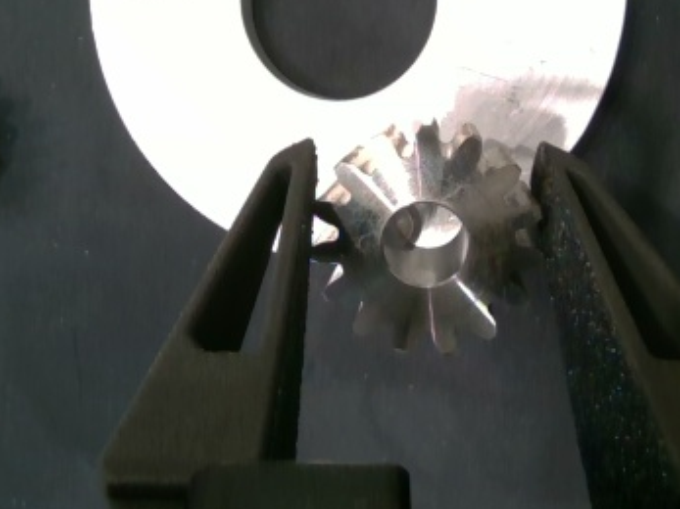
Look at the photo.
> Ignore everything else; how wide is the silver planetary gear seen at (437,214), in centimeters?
around 3.7 centimeters
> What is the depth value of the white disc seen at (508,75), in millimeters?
around 153 millimeters
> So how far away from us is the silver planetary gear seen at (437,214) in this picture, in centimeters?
around 11.4 centimeters
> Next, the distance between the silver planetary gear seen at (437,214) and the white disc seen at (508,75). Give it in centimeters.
around 5.5 centimeters
